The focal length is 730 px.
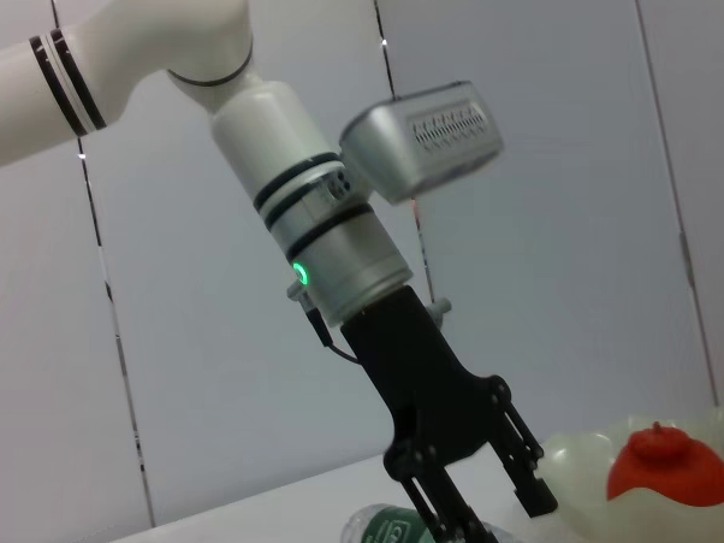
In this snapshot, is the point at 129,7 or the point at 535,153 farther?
the point at 535,153

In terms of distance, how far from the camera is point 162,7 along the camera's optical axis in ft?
1.28

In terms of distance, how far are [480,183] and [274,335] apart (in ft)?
1.03

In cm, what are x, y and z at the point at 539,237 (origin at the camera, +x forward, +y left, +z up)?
(79.9, -19.5, 3.7)

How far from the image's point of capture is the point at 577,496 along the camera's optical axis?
1.965 ft

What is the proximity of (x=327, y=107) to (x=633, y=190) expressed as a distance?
1.428 ft

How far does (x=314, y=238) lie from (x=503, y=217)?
0.48 m

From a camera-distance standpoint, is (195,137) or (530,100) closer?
(530,100)

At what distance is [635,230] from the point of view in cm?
68.5

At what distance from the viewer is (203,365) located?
0.88m

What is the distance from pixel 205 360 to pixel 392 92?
1.449ft

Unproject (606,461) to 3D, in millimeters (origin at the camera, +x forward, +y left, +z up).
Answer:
(629, -210, -164)

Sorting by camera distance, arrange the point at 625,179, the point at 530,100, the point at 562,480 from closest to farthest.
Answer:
the point at 562,480
the point at 625,179
the point at 530,100

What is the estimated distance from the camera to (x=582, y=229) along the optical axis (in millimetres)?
741

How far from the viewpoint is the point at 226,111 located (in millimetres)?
429

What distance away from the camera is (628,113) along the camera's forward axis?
670 millimetres

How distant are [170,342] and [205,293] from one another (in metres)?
0.07

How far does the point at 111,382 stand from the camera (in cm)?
83.7

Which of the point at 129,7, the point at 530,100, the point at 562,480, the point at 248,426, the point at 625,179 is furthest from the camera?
the point at 248,426

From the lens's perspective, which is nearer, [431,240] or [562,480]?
[562,480]

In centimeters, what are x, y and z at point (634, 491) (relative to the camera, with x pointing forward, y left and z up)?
(46.0, -17.1, -13.9)

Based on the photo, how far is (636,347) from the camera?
2.316 feet

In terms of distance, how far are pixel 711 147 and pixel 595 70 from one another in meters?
0.14
